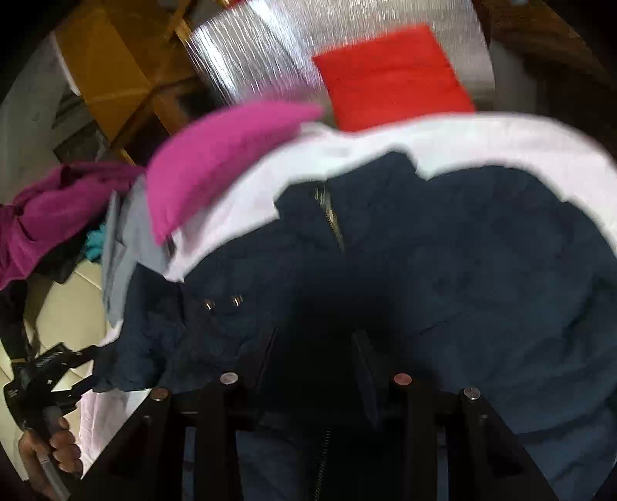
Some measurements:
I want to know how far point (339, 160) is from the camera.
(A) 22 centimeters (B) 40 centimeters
(B)
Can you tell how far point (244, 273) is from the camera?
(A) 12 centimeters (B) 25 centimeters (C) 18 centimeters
(B)
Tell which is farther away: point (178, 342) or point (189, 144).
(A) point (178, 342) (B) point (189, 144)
(B)
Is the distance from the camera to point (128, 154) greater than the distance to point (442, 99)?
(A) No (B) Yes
(B)
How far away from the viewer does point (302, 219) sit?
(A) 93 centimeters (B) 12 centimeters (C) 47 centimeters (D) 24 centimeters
(D)
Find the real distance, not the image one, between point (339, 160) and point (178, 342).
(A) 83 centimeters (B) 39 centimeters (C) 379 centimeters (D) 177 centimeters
(B)
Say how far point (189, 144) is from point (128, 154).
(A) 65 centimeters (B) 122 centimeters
(A)
